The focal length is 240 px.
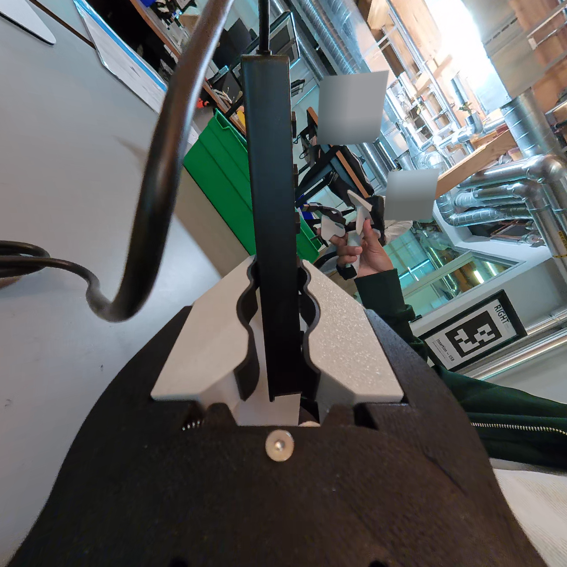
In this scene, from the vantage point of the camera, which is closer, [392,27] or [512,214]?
[512,214]

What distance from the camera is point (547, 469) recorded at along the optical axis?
0.812 feet

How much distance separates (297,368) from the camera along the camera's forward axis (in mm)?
130

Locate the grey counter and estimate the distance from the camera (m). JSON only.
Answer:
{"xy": [61, 153], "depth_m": 0.190}

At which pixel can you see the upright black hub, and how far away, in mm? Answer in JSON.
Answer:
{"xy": [270, 214], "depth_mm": 111}

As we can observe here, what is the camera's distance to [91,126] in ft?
0.81

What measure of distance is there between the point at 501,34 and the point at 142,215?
3.13m

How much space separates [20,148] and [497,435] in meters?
0.52

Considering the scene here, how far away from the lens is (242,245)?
422 mm

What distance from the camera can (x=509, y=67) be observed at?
6.186 ft

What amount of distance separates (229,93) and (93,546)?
13.688ft

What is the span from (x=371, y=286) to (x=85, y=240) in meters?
0.44

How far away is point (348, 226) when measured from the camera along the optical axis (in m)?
0.49

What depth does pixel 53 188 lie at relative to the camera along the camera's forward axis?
6.50 inches

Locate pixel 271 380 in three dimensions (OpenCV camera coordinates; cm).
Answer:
(-0.6, 5.3, 13.0)

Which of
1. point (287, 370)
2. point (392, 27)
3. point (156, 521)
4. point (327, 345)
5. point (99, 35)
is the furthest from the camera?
point (392, 27)

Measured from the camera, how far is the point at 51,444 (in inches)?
3.72

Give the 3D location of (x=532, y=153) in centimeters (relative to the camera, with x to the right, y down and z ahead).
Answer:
(221.9, -116.2, 211.9)

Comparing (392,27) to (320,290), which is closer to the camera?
(320,290)
